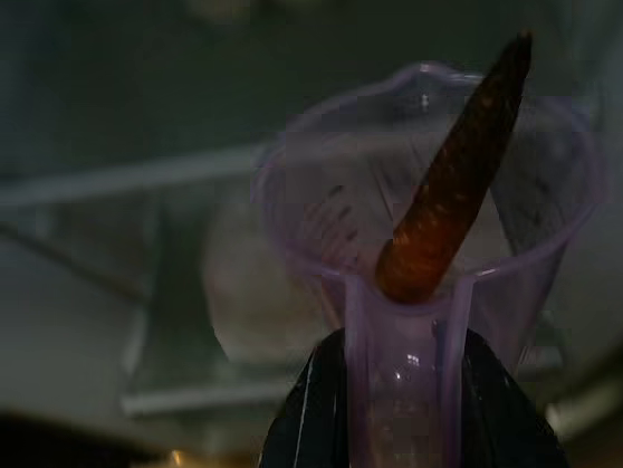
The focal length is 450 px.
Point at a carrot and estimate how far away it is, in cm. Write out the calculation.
Location: (452, 189)
Endpoints: (438, 153), (489, 182)
Size in pixels = √((489 - 438)² + (182 - 153)²) = 59 px
True size ≈ 1.2 cm
Distance = focal length · true size / size in pixels = 450 · 1.2 / 59 = 9.2 cm
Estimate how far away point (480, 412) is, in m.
0.07
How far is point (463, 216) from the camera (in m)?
0.09
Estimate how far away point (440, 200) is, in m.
0.09
